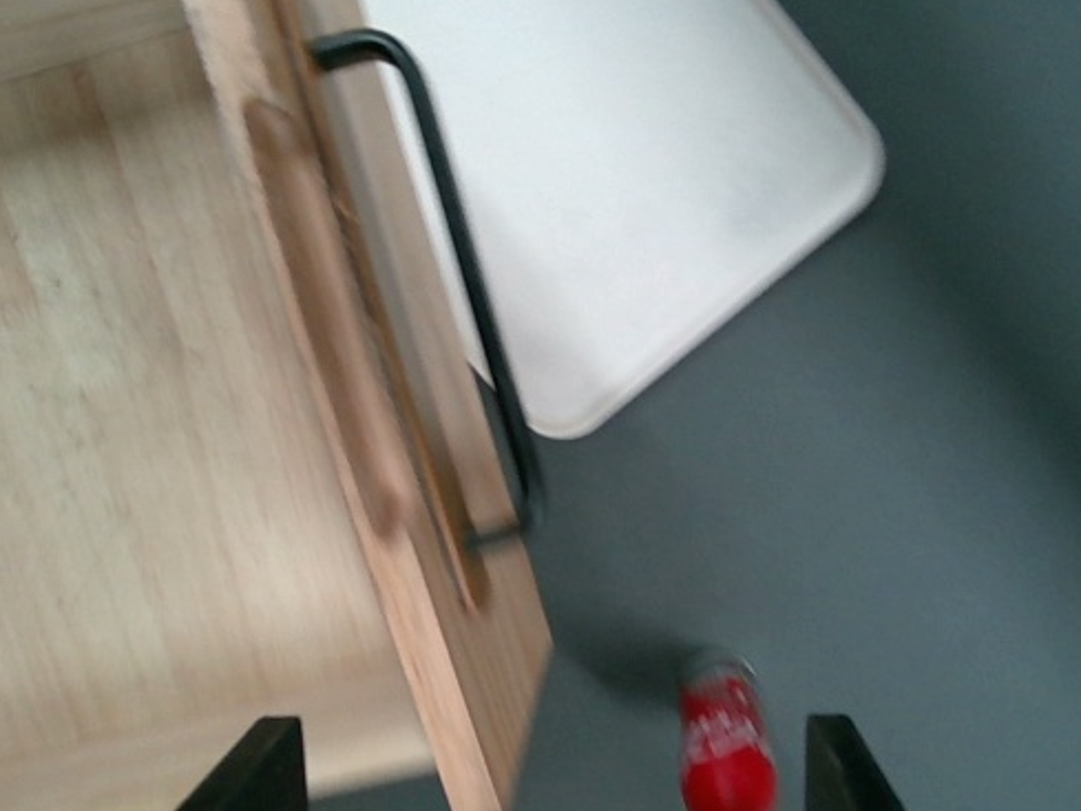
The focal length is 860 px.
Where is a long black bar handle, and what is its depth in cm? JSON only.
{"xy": [361, 45], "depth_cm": 25.1}
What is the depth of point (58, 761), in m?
0.35
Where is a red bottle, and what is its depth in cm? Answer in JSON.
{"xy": [730, 770], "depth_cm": 44.2}
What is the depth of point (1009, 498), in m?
0.52
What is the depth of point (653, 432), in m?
0.54
